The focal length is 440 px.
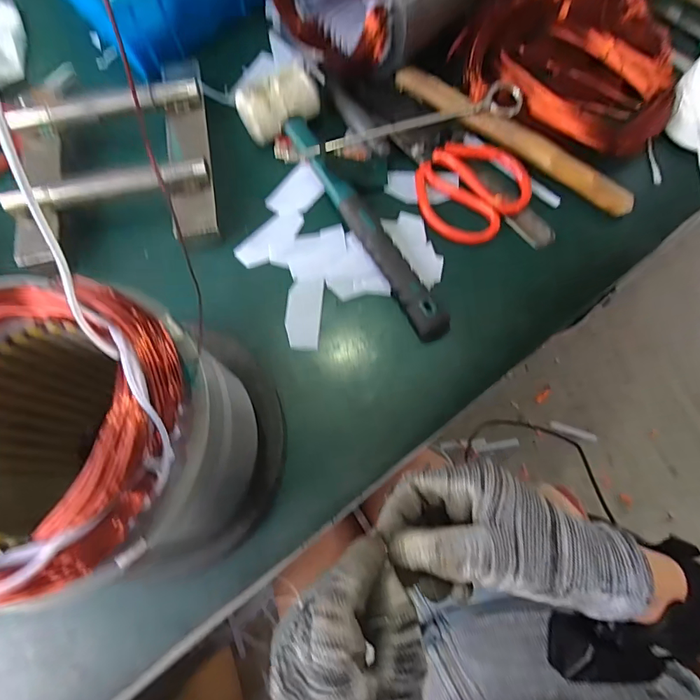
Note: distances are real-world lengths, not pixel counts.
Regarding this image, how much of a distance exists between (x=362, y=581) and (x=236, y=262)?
0.941 feet

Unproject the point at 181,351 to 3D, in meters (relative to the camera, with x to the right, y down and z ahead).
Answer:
(-0.087, 0.001, 0.227)

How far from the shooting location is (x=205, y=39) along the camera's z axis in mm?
469

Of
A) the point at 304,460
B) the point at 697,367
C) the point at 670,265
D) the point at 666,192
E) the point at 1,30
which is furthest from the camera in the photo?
the point at 670,265

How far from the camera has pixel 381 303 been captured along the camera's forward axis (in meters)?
0.385

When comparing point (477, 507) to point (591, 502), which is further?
point (591, 502)

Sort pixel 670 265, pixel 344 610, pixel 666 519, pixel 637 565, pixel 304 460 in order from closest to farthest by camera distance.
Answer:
pixel 344 610
pixel 637 565
pixel 304 460
pixel 666 519
pixel 670 265

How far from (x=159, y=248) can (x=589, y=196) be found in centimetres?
39.0

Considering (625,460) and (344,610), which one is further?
(625,460)

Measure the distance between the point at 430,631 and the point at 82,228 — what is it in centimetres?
51.9

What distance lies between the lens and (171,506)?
20.5cm

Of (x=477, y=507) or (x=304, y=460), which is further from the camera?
(x=304, y=460)

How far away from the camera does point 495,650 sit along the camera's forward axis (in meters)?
0.367

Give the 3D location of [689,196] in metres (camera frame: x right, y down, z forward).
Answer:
(0.297, -0.135, 0.385)

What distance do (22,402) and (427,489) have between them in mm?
236

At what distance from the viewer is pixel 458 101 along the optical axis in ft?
1.348

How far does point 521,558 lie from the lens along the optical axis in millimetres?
225

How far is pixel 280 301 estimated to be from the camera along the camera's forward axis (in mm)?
385

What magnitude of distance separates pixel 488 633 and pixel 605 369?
905mm

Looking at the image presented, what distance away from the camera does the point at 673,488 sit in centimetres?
104.1

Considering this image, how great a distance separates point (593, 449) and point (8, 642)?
1.087 metres

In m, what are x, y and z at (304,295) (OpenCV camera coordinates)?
(-0.040, -0.048, 0.386)

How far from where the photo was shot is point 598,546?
0.232 meters
